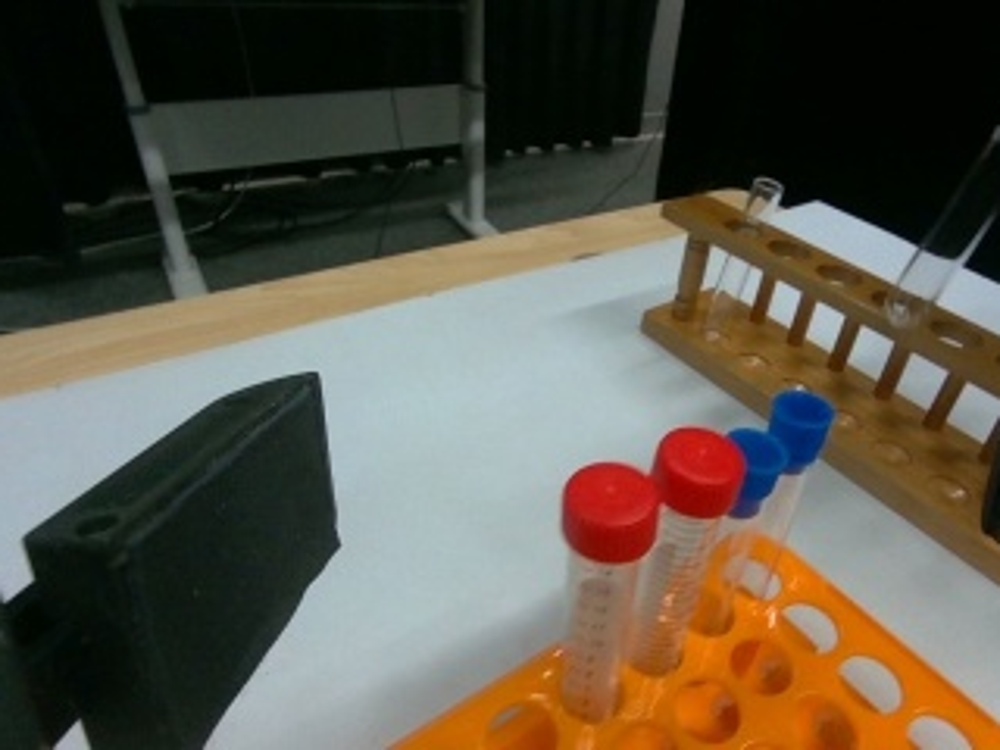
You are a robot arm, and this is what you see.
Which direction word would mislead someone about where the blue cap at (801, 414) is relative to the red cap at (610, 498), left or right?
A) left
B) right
A) left
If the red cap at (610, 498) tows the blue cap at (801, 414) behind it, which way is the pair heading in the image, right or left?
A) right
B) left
B) left
